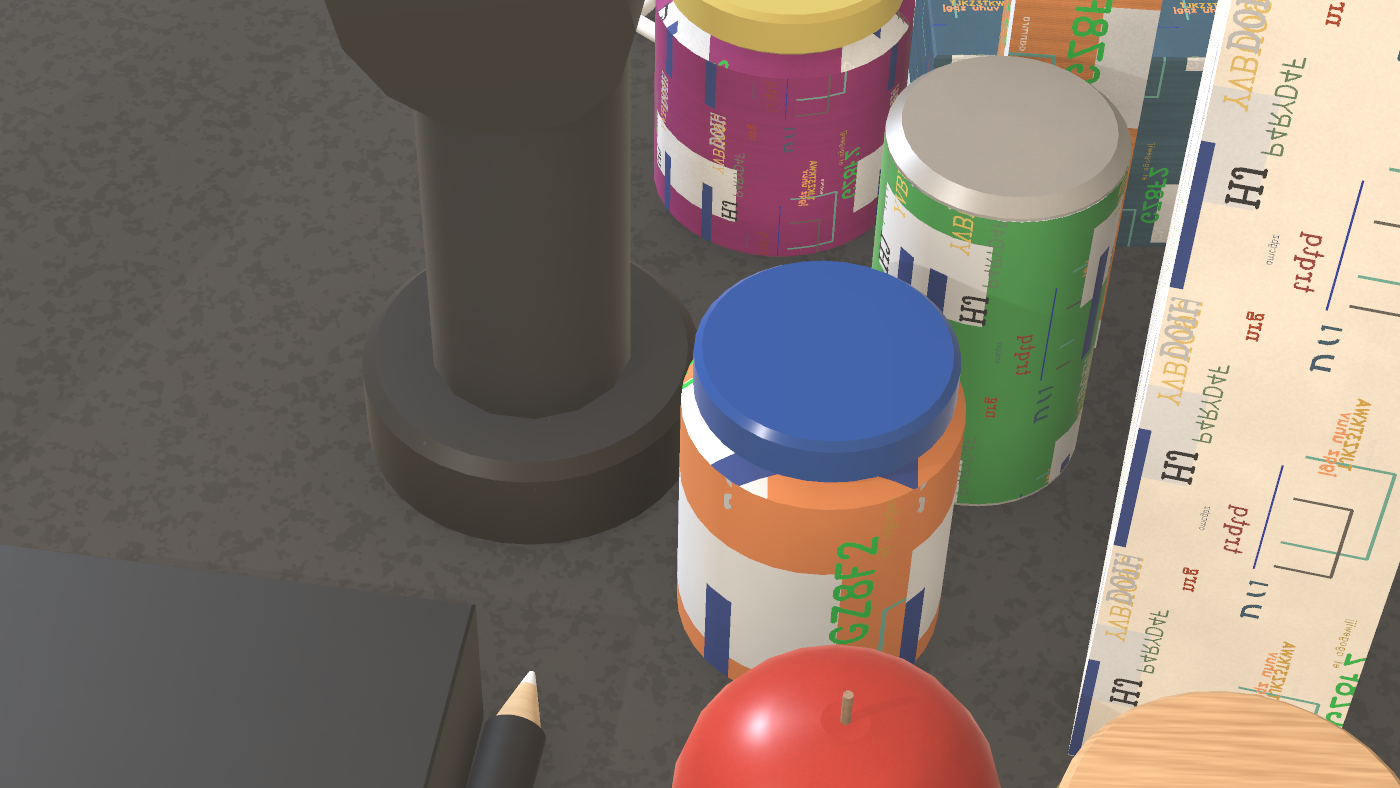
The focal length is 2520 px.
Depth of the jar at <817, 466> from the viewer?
62 centimetres

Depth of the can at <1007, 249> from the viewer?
66 centimetres

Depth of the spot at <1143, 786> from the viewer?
55 centimetres

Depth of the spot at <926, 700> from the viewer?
61 centimetres

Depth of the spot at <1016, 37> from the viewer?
70 centimetres

